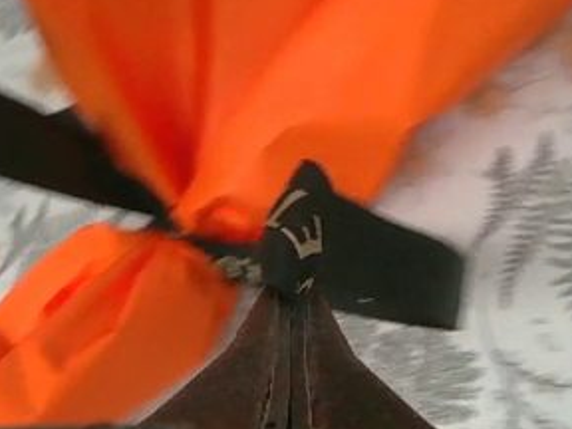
What's the length of the vector from the spot at pixel 142,358 to the spot at pixel 108,277? Measure in centimetres. Return JSON.

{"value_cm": 3.8}

If you measured from the camera, would the spot at pixel 197,134 or the spot at pixel 191,398 be closer? Return JSON.

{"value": "spot at pixel 191,398"}

Depth estimate for the spot at pixel 151,26, please. Measure in centimetres. Return JSON.

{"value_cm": 34.1}

Relative to the camera, is the spot at pixel 76,173 nearer than the spot at pixel 275,358? Return JSON.

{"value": false}

What's the as-the-crow-flies distance from the spot at pixel 191,398 to the spot at pixel 151,26? Measure in centimetres. Return JSON.

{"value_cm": 27.5}

